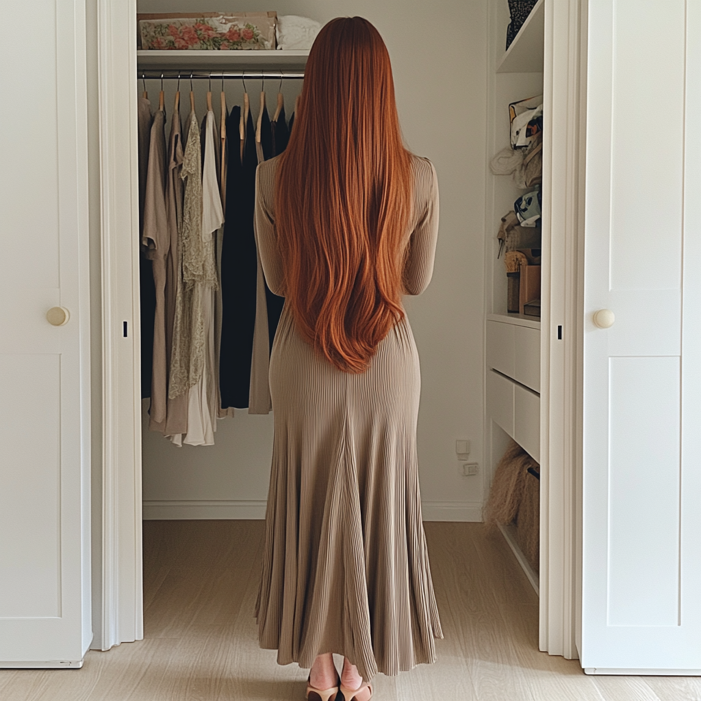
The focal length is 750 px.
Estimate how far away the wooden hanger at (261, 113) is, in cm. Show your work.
Endpoints: (263, 91), (257, 143)
Real size ≈ 19.2 cm
Apparent size = √((263 - 257)² + (143 - 91)²) = 52 px
Distance = focal length · real size / apparent size = 750 · 19.2 / 52 = 276.9 cm
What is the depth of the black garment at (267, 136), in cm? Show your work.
Endpoints: (264, 106), (268, 159)
Real size ≈ 19.5 cm
Apparent size = √((268 - 264)² + (159 - 106)²) = 53 px
Distance = focal length · real size / apparent size = 750 · 19.5 / 53 = 275.9 cm
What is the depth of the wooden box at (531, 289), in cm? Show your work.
Endpoints: (524, 263), (524, 313)
Real size ≈ 18.2 cm
Apparent size = 313 - 263 = 50 px
Distance = focal length · real size / apparent size = 750 · 18.2 / 50 = 273.0 cm
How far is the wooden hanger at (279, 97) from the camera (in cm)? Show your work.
Endpoints: (282, 80), (273, 121)
Real size ≈ 15.6 cm
Apparent size = √((282 - 273)² + (121 - 80)²) = 42 px
Distance = focal length · real size / apparent size = 750 · 15.6 / 42 = 278.6 cm
